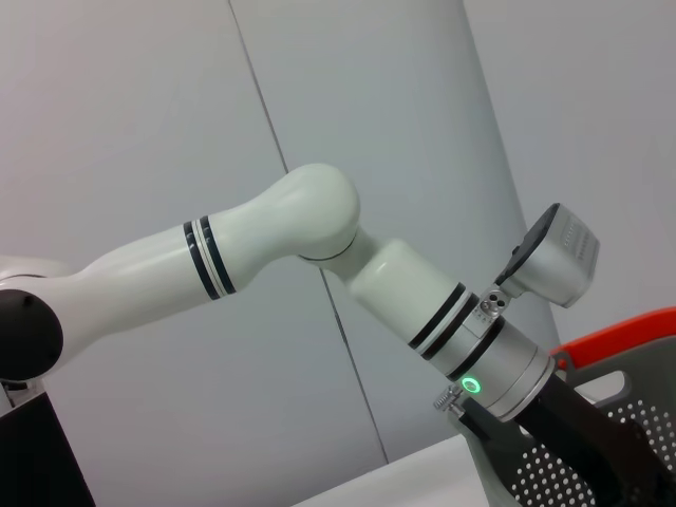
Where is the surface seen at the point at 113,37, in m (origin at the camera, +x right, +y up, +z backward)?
(-0.293, 0.280, -0.821)

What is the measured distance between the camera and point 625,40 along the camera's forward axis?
2.162 feet

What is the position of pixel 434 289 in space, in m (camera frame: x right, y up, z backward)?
(0.065, -0.023, -0.461)

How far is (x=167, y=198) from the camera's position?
2.824 ft

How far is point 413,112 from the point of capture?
86.7 cm

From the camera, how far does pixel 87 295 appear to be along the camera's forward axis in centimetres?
44.5

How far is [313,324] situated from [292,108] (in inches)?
11.69

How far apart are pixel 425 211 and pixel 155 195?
367mm

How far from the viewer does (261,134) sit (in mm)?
857

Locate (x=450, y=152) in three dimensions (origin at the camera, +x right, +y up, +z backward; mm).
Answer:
(146, 145, -881)

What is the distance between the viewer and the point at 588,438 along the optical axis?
18.07 inches

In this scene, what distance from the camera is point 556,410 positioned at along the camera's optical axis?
0.459 m

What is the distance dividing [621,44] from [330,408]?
0.586m

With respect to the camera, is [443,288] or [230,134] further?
[230,134]

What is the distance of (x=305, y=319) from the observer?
890 millimetres

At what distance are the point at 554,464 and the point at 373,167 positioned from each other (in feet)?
1.500

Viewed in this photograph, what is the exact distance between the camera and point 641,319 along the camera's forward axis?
0.584 meters

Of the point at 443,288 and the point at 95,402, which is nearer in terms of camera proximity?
the point at 443,288

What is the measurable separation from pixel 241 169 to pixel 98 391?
1.184ft

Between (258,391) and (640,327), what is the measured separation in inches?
20.32
